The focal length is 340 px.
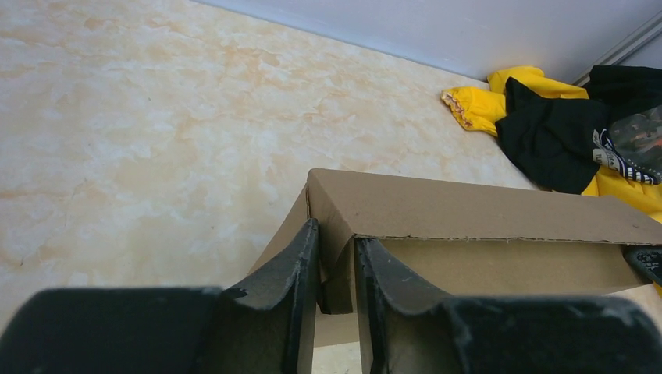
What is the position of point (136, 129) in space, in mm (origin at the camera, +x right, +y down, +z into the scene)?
(-200, -58, 334)

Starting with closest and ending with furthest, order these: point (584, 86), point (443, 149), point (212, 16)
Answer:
point (212, 16), point (443, 149), point (584, 86)

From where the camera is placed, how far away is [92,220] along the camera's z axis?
0.280 metres

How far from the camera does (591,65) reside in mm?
720

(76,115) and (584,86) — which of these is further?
(584,86)

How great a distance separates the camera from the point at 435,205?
16.3 centimetres

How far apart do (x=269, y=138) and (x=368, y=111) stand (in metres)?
0.164

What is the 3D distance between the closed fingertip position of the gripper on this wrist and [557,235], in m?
0.125

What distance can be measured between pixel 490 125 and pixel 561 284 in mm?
414

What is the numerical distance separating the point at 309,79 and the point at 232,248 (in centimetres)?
26.6

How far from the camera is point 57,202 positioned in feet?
0.908

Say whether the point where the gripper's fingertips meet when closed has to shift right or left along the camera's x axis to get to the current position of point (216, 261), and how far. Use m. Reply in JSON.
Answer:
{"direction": "left", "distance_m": 0.109}

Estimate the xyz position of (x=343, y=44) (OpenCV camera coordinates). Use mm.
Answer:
(12, -232, 546)

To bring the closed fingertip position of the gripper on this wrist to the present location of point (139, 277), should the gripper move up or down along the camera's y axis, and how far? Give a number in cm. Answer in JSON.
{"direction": "down", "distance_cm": 5.5}

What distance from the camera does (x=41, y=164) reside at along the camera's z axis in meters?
0.286

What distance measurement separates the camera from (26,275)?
247 mm

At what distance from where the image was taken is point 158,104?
1.174 feet

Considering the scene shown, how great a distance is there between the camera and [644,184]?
0.575 metres

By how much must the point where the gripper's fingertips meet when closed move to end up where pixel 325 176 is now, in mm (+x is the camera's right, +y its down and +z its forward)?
(-5, -24, 10)

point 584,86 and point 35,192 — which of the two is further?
point 584,86

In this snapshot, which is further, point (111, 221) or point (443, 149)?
point (443, 149)

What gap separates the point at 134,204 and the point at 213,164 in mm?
83

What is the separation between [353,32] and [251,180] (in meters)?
0.345

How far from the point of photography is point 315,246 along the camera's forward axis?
0.368ft

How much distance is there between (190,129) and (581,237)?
35.2 centimetres

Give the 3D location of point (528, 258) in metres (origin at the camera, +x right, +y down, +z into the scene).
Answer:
(0.119, 0.044, 0.207)

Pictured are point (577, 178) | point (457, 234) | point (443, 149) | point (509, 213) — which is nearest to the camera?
point (457, 234)
